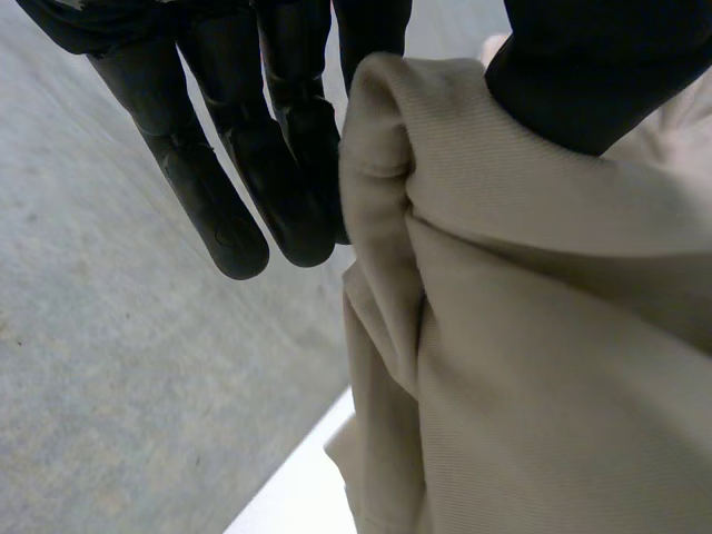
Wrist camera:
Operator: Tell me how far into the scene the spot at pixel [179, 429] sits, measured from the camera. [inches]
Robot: around 24.1 in
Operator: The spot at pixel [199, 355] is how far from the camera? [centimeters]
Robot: around 63.3 cm
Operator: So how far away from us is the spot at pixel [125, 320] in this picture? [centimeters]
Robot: around 59.4 cm
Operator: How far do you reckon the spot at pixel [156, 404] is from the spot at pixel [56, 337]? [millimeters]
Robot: around 154 mm
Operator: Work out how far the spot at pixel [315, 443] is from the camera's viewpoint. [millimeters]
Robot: around 652 mm
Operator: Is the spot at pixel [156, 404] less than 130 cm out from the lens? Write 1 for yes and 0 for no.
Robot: 1
